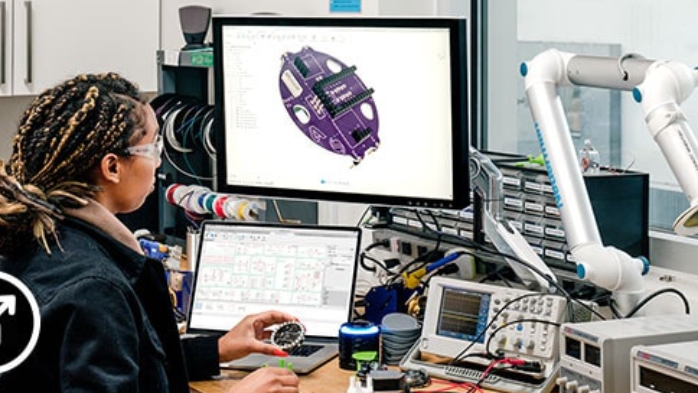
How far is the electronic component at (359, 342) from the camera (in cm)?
227.3
